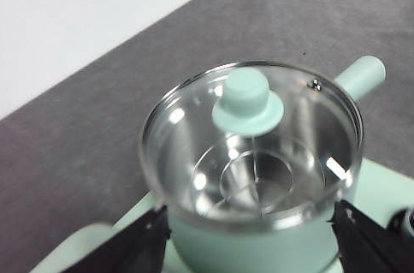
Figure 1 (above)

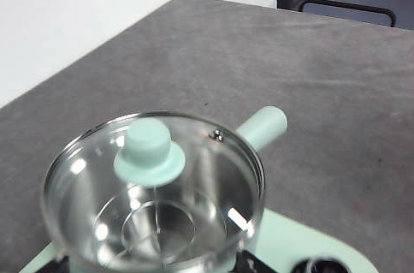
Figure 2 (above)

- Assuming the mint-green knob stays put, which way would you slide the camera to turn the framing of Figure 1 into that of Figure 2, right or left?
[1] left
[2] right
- [2] right
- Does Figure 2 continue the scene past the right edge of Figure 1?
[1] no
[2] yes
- [2] yes
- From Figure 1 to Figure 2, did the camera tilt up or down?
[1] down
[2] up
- [2] up
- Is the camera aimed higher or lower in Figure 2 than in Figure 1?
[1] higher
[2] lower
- [1] higher
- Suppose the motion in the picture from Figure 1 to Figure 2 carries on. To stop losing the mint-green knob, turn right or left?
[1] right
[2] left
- [2] left
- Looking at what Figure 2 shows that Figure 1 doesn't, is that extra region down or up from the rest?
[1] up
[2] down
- [1] up
